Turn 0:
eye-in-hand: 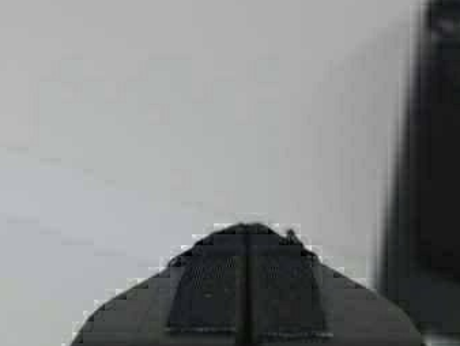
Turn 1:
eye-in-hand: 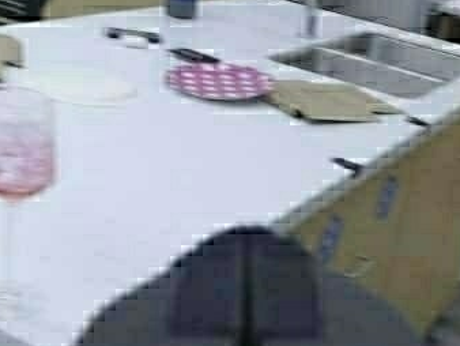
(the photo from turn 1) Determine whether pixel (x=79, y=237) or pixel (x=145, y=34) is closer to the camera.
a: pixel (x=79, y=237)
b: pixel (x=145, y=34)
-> a
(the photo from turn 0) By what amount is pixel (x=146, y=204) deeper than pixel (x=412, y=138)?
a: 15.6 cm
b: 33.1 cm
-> b
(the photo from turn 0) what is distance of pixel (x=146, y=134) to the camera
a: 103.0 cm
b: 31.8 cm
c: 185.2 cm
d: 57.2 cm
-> a
